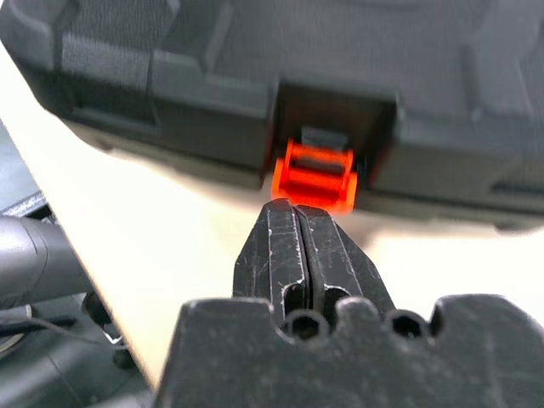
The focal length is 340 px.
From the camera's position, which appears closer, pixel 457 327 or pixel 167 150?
pixel 457 327

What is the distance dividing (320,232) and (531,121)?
0.073 meters

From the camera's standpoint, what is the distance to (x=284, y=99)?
0.104 meters

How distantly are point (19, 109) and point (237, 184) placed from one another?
0.387ft

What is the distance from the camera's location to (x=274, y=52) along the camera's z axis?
10.4 cm

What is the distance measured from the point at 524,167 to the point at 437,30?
0.052 m

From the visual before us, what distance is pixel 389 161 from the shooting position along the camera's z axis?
0.342ft

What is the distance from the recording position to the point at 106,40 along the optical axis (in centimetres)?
10.3

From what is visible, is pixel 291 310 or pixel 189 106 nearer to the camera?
pixel 291 310

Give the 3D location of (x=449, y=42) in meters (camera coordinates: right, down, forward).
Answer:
(0.058, -0.052, 0.107)

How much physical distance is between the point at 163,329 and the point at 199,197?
0.180 feet

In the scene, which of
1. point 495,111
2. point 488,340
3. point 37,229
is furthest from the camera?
point 37,229

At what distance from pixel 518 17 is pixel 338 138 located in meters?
0.074

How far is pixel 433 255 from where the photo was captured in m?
0.139

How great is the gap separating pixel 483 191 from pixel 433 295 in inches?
1.79

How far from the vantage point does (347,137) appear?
0.113m

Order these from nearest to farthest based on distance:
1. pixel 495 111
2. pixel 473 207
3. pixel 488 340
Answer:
pixel 488 340, pixel 495 111, pixel 473 207

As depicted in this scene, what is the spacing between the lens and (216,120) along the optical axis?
0.104 m

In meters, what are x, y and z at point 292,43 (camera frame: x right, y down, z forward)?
(0.008, -0.050, 0.105)

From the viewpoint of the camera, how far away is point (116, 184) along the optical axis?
0.486 feet

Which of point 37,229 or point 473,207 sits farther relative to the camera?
point 37,229

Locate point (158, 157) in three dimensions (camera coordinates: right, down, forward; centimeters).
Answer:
(-4.5, -1.9, 13.8)

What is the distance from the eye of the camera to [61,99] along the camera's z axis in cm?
11.7
